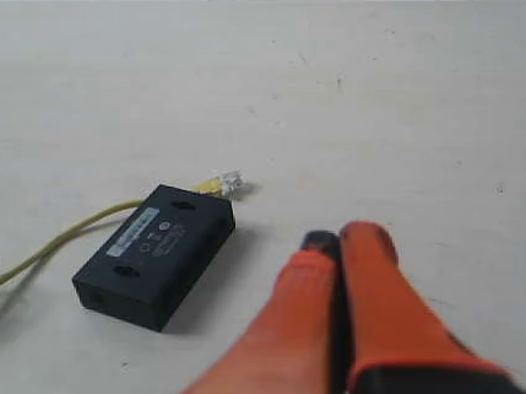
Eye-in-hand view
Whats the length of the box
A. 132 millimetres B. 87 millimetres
B
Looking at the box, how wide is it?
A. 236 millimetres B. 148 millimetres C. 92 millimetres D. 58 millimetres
D
